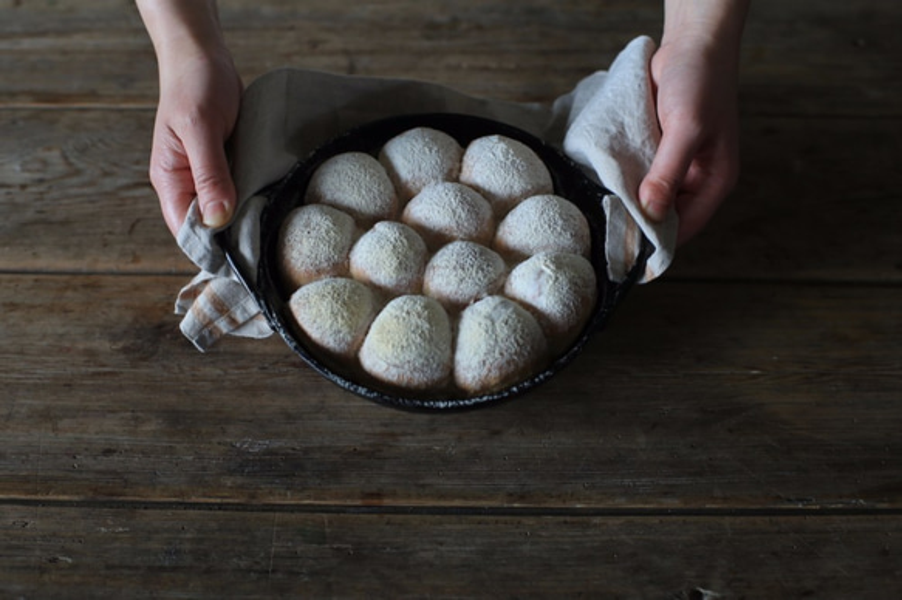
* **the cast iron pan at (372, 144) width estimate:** 23.7 cm
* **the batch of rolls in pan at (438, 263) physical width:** 24.3 cm
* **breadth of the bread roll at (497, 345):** 7.3 cm
